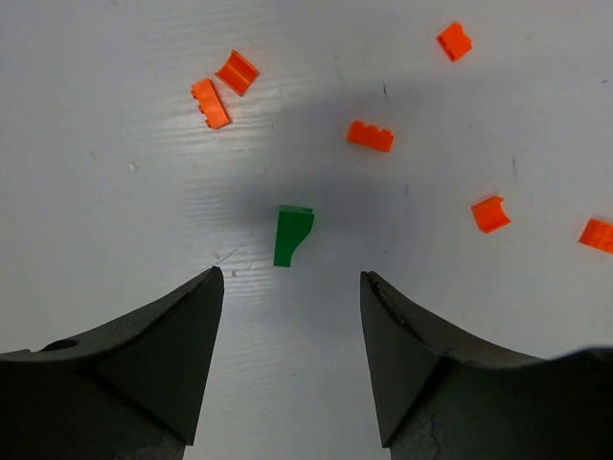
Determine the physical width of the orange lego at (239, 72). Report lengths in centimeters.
Looks like 1.5 centimeters.

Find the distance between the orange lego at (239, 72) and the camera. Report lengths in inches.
It's 7.5 inches away.

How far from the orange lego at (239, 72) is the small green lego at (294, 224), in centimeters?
It comes to 8.3 centimeters.

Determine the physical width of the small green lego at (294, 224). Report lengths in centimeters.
1.6 centimeters wide.

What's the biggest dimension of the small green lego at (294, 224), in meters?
Roughly 0.031 meters at its longest.

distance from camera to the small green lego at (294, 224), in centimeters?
The camera is 20.2 centimeters from the small green lego at (294, 224).

